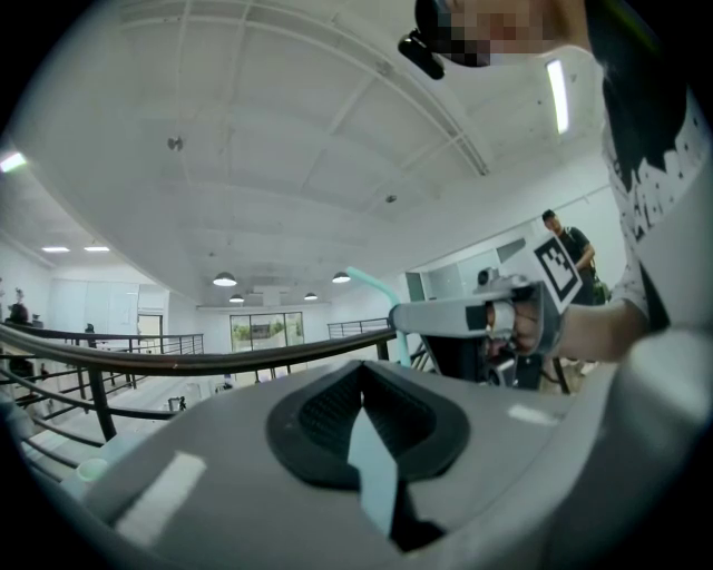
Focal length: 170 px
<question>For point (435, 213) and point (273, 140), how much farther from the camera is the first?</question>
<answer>1.62 m, approximately.</answer>
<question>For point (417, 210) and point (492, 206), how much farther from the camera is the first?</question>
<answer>1.16 m, approximately.</answer>
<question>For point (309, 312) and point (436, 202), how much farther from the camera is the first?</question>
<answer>3.46 m, approximately.</answer>
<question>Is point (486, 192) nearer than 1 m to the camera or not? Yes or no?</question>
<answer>No.</answer>
